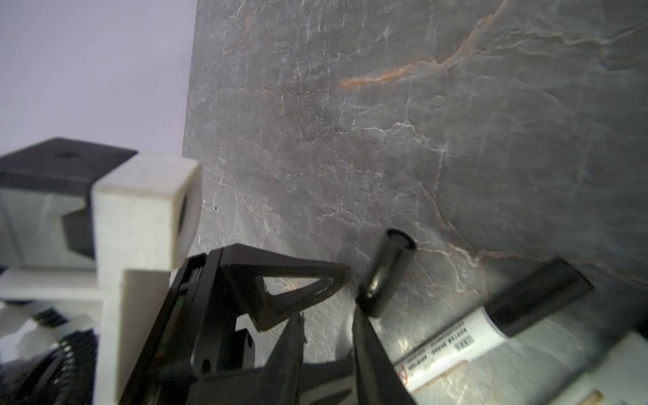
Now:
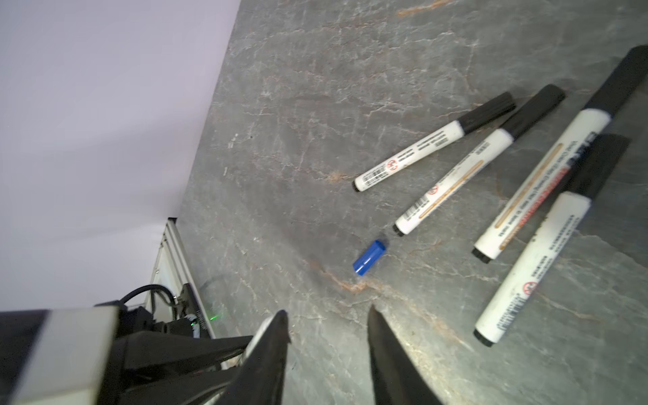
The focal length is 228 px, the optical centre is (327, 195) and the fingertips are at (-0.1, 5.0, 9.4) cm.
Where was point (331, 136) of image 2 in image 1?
[286, 234]
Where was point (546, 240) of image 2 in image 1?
out of view
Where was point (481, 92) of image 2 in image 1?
[458, 230]
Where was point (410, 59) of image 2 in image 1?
[360, 153]
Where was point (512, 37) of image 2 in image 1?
[498, 149]
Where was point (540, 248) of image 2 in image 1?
out of view
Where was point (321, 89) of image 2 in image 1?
[271, 170]
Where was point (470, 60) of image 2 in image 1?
[438, 173]
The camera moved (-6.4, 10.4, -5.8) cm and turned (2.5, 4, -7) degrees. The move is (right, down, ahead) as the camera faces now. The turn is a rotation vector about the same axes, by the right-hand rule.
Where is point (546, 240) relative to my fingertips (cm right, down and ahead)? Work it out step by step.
Match in image 1: out of view, so can't triangulate
Depth ≈ 13.6 cm
Right of the camera ≈ 13.1 cm
Down from the camera ≈ 2.5 cm
From the fingertips = (right, down, depth) - fingertips = (13.1, 2.5, 13.6) - (-0.1, 5.0, 9.4) = (13.2, -2.5, 4.2) cm
Between the fingers? no
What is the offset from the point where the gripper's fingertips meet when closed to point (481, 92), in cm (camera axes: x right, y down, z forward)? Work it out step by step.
Match in image 1: (458, 230)
Lens distortion: small
Without the rotation = (458, 230) rotated by (-2.5, -4, 7) degrees = (433, 253)
Parallax in y = 253 - 92 = 161 px
Pixels from centre = 253 - 195 = 58 px
Depth = (focal length · move down - pixels from centre · move ahead) / parallax = (228 · 10.4 - 58 · (-5.8)) / 161 = (2371.2 - (-336.4)) / 161 = 2707.6 / 161 = 16.8 cm
Right of the camera ≈ 11.3 cm
Down from the camera ≈ -7.1 cm
From the fingertips = (right, down, depth) - fingertips = (11.3, -7.1, 16.8) - (-0.1, 5.0, 9.4) = (11.4, -12.1, 7.4) cm
Between the fingers? no
